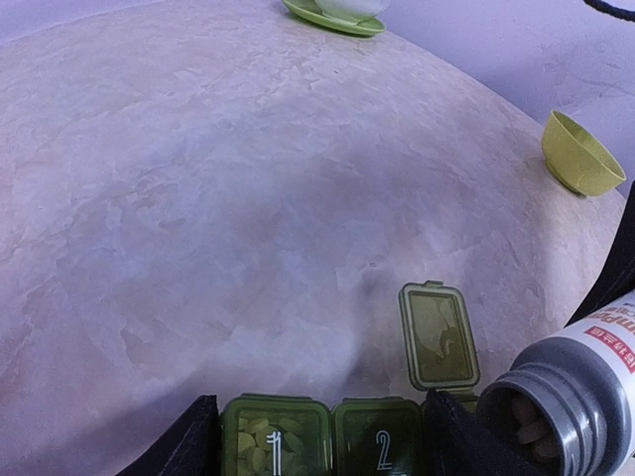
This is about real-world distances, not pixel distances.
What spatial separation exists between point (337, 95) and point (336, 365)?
0.700 ft

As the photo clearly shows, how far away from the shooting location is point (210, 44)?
0.895ft

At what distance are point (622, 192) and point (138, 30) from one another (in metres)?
0.731

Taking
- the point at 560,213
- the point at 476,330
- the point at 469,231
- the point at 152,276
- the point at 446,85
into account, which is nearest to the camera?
the point at 152,276

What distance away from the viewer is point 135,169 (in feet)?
0.510

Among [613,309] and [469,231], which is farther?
[469,231]

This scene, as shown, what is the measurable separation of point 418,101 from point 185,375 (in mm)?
303

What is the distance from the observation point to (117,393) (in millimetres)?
93

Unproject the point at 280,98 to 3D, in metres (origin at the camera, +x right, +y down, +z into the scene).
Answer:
(-0.027, -0.099, 0.235)

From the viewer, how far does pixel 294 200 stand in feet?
0.564

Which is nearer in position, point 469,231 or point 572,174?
point 469,231

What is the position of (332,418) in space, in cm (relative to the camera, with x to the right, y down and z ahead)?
(0.4, 4.9, 8.7)

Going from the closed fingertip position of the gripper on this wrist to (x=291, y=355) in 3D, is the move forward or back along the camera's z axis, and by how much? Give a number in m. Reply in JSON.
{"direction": "forward", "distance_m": 0.026}

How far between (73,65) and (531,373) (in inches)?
12.77

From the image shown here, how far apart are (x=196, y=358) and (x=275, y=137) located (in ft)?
0.450

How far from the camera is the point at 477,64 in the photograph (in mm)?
506

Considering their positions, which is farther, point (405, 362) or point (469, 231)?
point (469, 231)

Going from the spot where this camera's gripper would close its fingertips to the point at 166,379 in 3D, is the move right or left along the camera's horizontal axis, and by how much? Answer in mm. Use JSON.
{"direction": "left", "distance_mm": 52}

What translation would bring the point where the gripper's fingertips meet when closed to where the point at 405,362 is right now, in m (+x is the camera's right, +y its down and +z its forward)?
(0.033, -0.001, 0.037)

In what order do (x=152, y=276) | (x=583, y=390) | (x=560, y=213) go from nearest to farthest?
(x=583, y=390) → (x=152, y=276) → (x=560, y=213)

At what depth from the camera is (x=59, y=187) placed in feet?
0.440

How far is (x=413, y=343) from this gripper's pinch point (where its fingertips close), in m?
0.039

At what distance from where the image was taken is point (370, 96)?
0.921ft

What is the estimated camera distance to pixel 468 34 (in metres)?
0.484

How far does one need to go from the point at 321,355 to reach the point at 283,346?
15 mm

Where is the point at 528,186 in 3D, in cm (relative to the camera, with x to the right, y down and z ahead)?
(18.5, -4.6, 27.0)

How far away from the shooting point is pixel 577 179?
0.284 m
